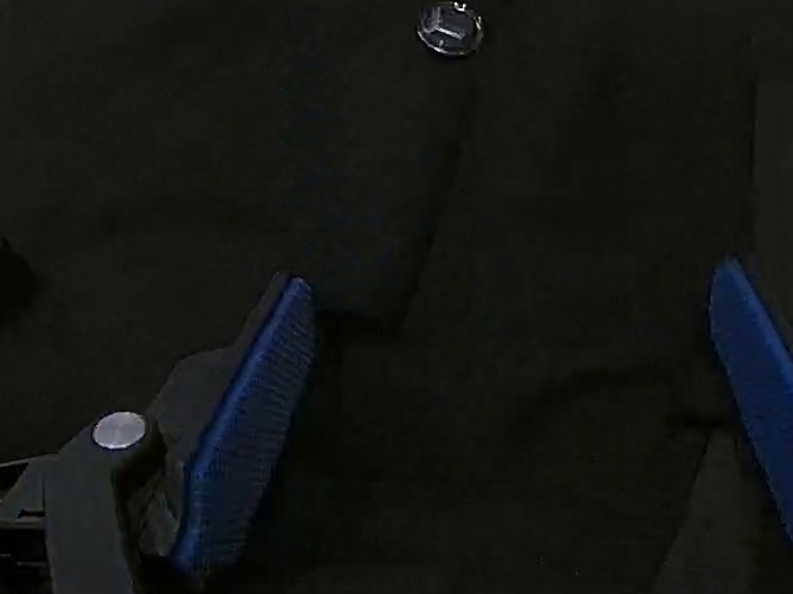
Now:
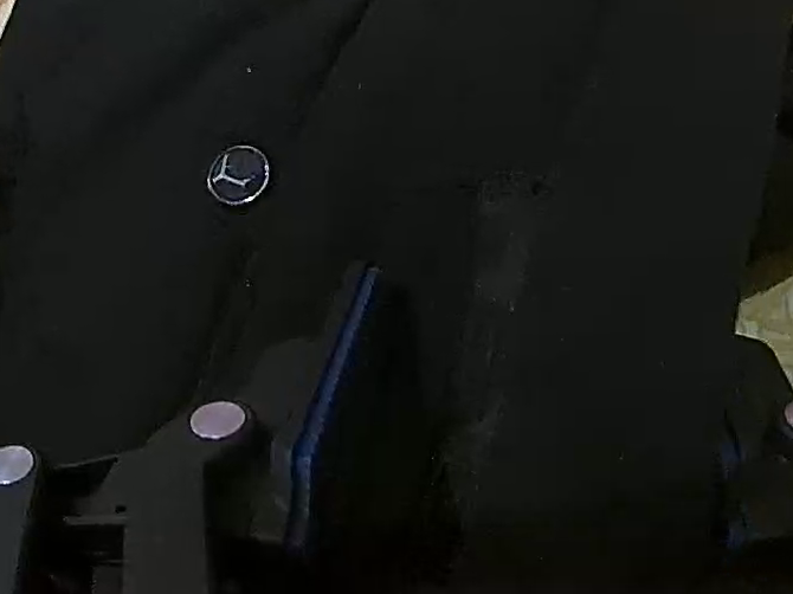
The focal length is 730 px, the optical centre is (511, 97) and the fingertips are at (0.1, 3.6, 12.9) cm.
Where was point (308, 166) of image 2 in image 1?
[523, 38]
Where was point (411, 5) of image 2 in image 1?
out of view
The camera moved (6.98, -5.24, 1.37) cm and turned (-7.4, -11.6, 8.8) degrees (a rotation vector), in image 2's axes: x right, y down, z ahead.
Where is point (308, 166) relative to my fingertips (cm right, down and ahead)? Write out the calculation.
Same point in image 1: (523, 38)
Lens distortion: small
Corrected for the turn = (523, 38) rotated by (7.4, 11.6, -8.8) degrees = (658, -74)
Shift in x = 658 - 308 = 350 px
Pixels from centre = 658 - 511 = 147 px
Depth = (focal length × move right - pixels from centre × move ahead) / shift = (730 × 6.98 - 147 × 1.37) / 350 = (5095.4 - 201.39) / 350 = 4894.01 / 350 = 14.0 cm
Right of the camera = (x - centre x) × depth / focal length = (308 - 511) × 14.0 / 730 = -3.9 cm
Down from the camera = (y - centre y) × depth / focal length = (166 - 97) × 14.0 / 730 = 1.3 cm
Offset = (right, down, depth) - fingertips = (-3.9, 1.3, 14.0) - (0.1, 3.6, 12.9) = (-4.0, -2.3, 1.1) cm
If I closed now, would that point be between the fingertips? no
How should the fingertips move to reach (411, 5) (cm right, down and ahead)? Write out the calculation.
Same point in image 1: out of view, so can't triangulate
Depth by eye ≈ 15.6 cm
Right of the camera = (x - centre x) × depth / focal length = (411 - 511) × 15.6 / 730 = -2.1 cm
Down from the camera = (y - centre y) × depth / focal length = (5 - 97) × 15.6 / 730 = -2.0 cm
Offset = (right, down, depth) - fingertips = (-2.1, -2.0, 15.6) - (0.1, 3.6, 12.9) = (-2.2, -5.6, 2.7) cm
If I closed now, would that point be between the fingertips? no
